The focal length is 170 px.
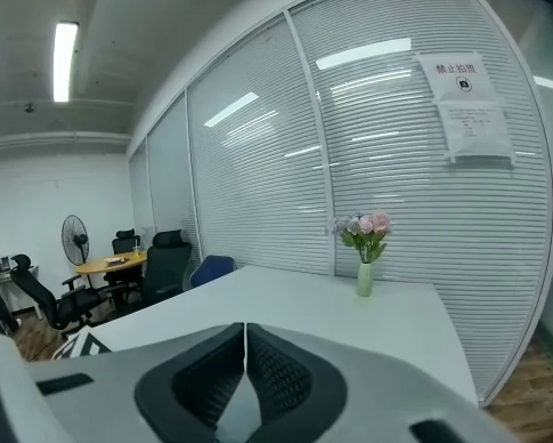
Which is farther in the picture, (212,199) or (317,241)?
(212,199)

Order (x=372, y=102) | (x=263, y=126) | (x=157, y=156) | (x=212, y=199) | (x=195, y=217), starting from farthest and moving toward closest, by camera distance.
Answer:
1. (x=157, y=156)
2. (x=195, y=217)
3. (x=212, y=199)
4. (x=263, y=126)
5. (x=372, y=102)

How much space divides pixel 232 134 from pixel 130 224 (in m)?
2.803

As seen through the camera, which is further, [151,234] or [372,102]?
[151,234]

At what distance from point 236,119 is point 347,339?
1.287 meters

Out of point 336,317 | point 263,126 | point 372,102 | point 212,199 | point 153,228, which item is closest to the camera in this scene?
point 336,317

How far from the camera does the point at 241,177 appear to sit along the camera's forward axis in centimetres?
110.1

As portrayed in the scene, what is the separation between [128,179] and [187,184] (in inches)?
89.10

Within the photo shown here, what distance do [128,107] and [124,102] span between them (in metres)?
0.493

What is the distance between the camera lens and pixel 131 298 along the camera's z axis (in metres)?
1.864

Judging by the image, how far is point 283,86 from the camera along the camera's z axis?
2.872 feet

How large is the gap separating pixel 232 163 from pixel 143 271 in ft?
6.831

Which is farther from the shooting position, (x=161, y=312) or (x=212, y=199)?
(x=212, y=199)

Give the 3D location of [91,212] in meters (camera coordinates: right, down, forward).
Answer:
(-3.134, -0.245, 1.962)

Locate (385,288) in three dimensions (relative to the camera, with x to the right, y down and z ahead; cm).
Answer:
(45.6, 25.9, 63.3)

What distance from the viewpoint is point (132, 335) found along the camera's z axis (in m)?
0.361

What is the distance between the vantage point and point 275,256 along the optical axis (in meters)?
1.019

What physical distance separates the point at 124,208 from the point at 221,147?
2683mm

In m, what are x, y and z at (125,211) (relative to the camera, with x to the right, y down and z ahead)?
(-2.717, -0.247, 2.433)

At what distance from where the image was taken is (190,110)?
1.326 meters

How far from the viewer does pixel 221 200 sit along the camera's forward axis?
1.213 meters

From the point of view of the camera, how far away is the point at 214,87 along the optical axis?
3.775 ft

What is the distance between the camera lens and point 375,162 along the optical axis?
0.710 meters
